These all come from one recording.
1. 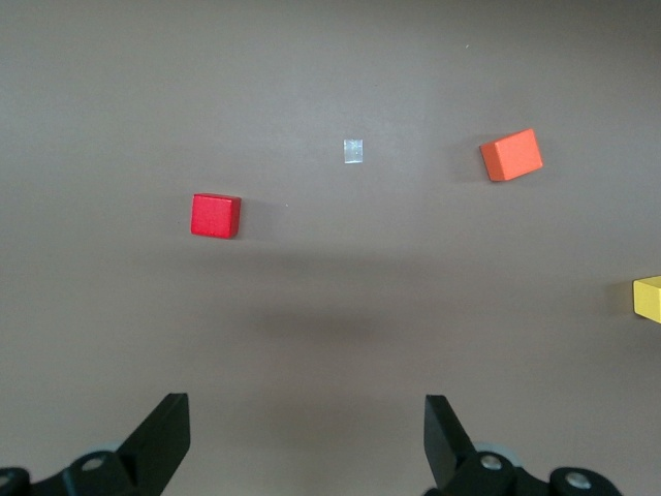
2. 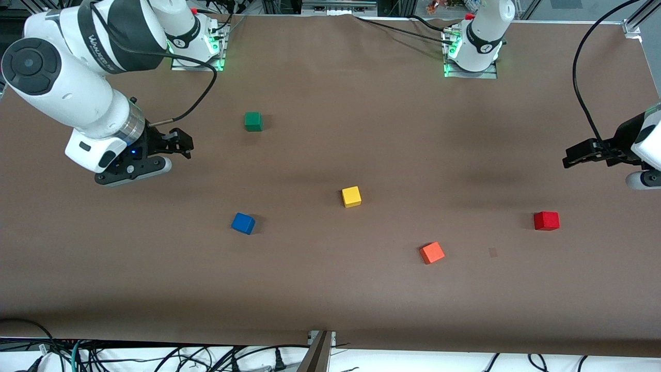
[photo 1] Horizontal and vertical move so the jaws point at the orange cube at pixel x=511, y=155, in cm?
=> 22.6 centimetres to the right and 15.1 centimetres up, roughly.
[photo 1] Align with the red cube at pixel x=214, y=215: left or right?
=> The red cube at pixel x=214, y=215? left.
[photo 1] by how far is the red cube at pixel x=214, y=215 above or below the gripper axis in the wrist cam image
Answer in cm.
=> 7.9 centimetres up in the tool frame.
